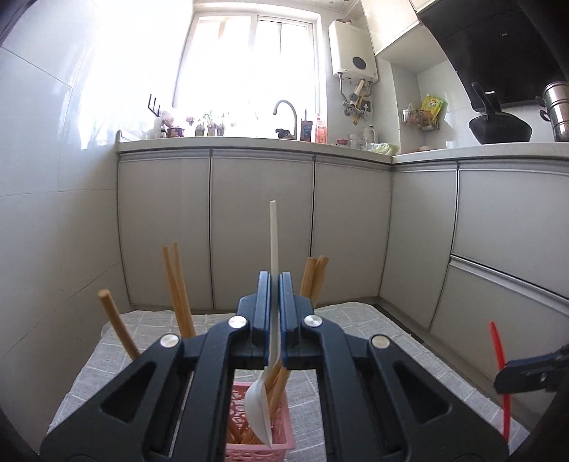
(1) quick q: pixel (351,243) under 90 inches from the cam? Return JSON.
Solution: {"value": true}
(2) What depth would a depth sensor at the camera report for pixel (283,352), in inches? Return JSON.
Solution: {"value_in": 2.7}
(3) What's the length of the vector from pixel (220,197) to pixel (344,312), in inches? Return JSON.
Solution: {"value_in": 24.6}
(4) I'd like the distance from the camera to pixel (344,312). Use inches. Return JSON.
Solution: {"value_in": 17.1}
